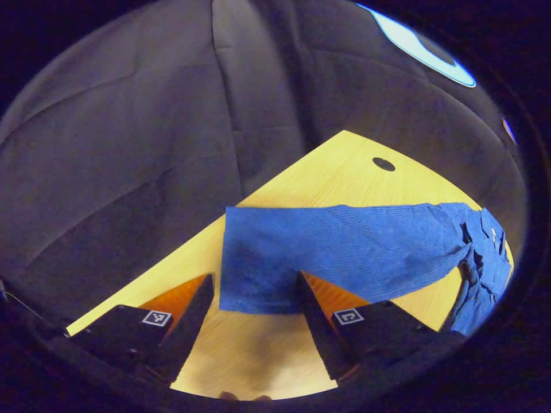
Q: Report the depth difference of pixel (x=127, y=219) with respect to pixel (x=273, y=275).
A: Estimated 10.7 inches.
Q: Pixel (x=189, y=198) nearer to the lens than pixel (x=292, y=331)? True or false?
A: False
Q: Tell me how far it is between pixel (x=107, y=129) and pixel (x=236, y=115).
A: Somewhere around 15.3 inches.
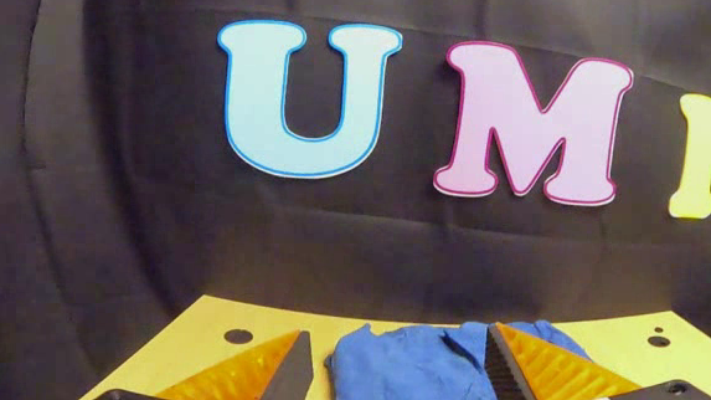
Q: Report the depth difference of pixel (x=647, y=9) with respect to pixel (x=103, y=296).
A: Estimated -8.8 inches.
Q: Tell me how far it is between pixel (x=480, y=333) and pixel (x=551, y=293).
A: Somewhere around 6.7 inches.
